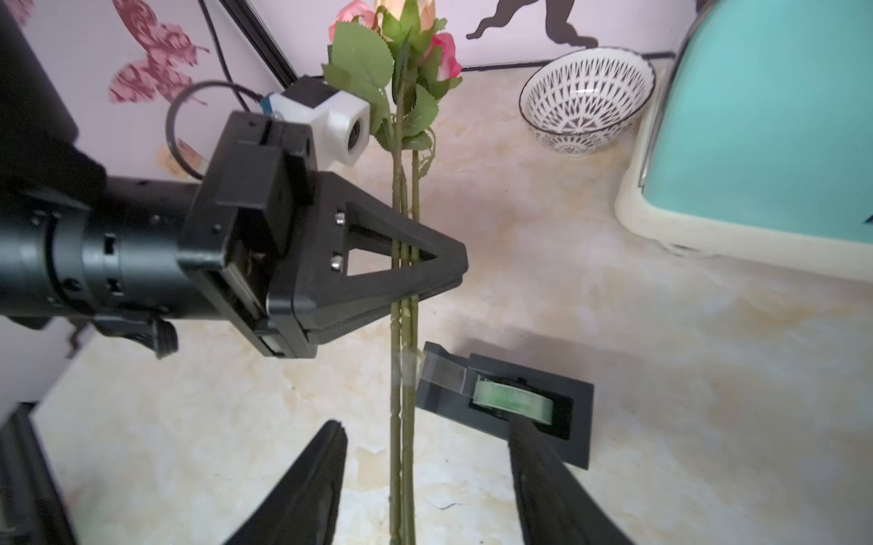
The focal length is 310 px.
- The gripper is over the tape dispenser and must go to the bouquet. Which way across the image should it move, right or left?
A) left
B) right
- A
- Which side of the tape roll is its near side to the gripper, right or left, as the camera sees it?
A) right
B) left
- B
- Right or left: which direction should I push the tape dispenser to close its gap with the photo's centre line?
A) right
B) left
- B
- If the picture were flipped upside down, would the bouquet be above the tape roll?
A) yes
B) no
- B
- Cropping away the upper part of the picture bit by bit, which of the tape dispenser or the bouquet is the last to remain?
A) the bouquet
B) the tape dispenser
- B
